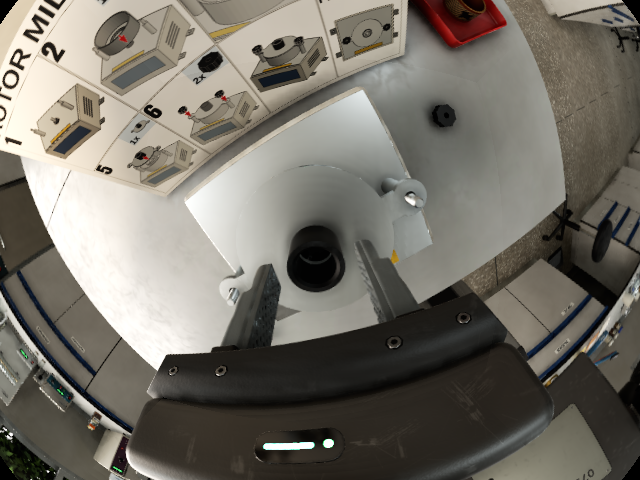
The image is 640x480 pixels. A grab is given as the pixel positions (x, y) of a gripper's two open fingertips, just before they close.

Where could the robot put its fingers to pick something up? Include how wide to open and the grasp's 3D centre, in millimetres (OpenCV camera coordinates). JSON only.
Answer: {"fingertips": [[435, 98], [444, 133]], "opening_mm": 55, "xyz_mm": [178, -183, 278]}

